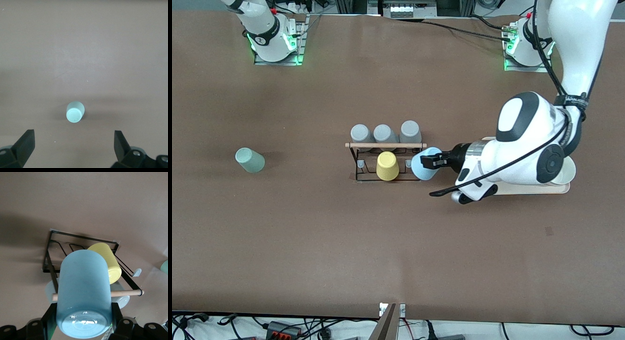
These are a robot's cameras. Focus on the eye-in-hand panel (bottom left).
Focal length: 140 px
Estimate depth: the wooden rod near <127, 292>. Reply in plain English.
Seen from the camera, the wooden rod near <127, 292> lies at a depth of 32.7 cm.
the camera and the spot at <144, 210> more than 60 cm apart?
No
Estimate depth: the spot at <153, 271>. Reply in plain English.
The distance between the lens and the spot at <153, 271> is 67.7 cm.
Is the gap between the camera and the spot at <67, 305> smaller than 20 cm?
Yes
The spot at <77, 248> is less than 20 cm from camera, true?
No
